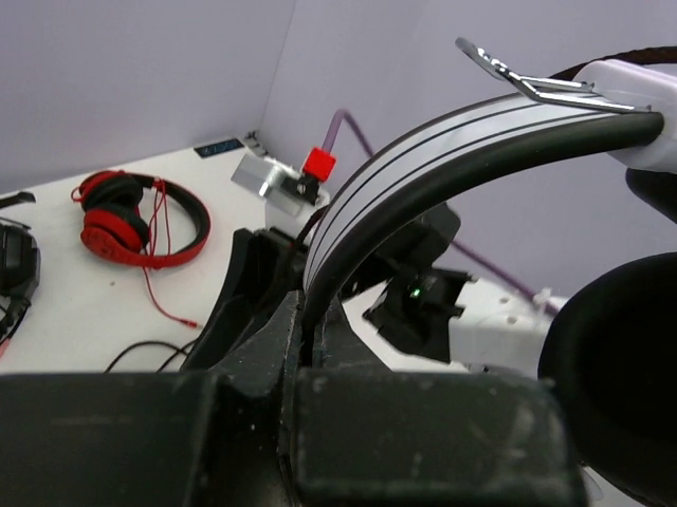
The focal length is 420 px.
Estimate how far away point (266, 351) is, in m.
0.091
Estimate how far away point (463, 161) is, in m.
0.087
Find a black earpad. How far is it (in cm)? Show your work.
Position in the image: (609, 349)
Edge pixels: (607, 274), (607, 479)
Size in the image = 479 − 274 = 205 px
True size ≈ 7.7 cm
Distance = focal length × true size / size in the image = 420 × 7.7 / 205 = 15.8 cm
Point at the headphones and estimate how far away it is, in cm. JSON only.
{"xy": [116, 232], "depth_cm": 56.3}
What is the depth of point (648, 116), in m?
0.083
